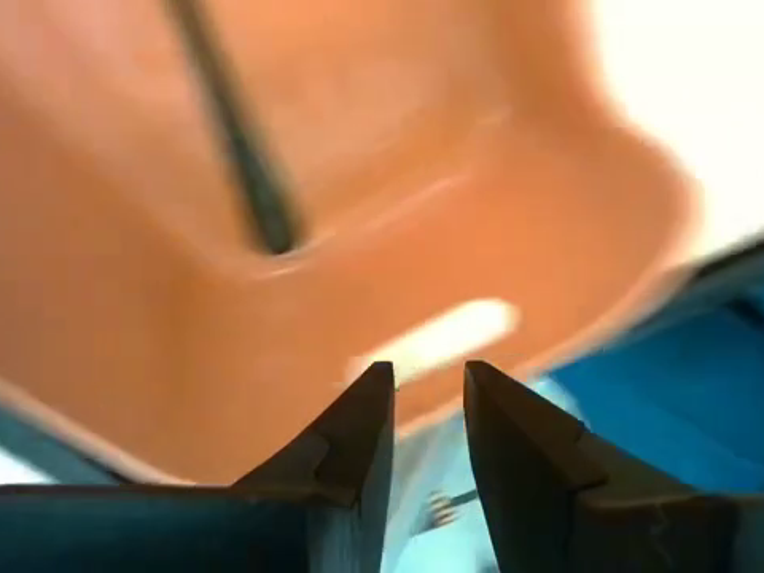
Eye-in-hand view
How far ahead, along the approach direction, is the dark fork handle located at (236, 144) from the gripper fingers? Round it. Measured along the approach axis, the fingertips are short of the dark fork handle located at (236, 144) by 0.07 meters.
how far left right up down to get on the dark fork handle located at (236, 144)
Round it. The alignment correction needed for the dark fork handle located at (236, 144) in the gripper's frame is 0.05 meters left and 0.04 meters up.
